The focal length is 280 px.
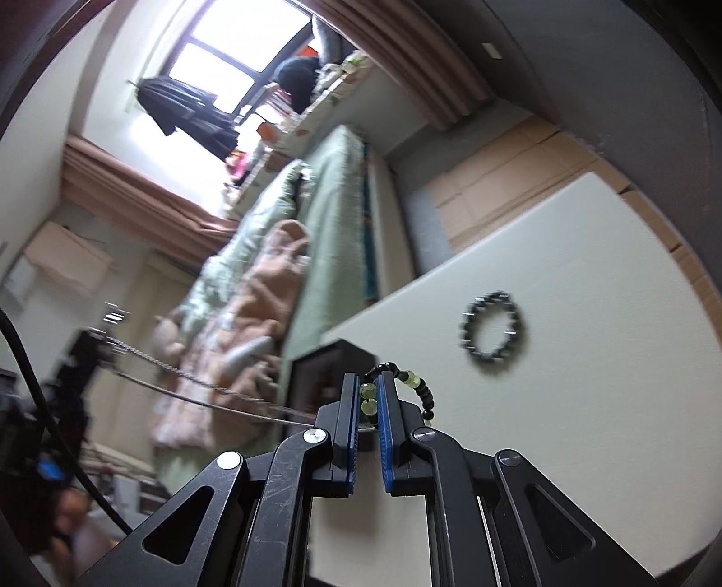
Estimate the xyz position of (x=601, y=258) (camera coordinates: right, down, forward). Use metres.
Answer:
(0.206, -0.045, 0.174)

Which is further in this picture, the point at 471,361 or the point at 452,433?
the point at 471,361

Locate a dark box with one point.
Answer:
(332, 375)

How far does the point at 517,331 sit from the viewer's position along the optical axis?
220 millimetres

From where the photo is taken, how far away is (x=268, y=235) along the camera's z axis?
0.842m

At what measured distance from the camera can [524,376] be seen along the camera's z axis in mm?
198

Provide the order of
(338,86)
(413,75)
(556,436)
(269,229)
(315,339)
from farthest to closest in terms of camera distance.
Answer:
(338,86) → (413,75) → (269,229) → (315,339) → (556,436)

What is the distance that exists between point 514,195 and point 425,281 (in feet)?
2.530

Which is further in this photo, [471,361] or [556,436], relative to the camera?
[471,361]

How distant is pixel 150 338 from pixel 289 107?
223.9cm

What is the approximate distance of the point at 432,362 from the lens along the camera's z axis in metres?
0.275

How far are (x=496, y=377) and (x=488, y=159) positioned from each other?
1.152 meters

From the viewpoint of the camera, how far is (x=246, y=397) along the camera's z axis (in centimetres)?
42.7

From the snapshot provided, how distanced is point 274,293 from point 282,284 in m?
0.026

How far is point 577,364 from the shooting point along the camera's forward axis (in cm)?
16.6

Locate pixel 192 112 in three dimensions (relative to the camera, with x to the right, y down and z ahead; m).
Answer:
(-1.272, -1.464, 1.360)

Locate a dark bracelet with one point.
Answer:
(492,328)

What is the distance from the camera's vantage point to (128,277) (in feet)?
5.811

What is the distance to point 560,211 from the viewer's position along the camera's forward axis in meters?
0.222
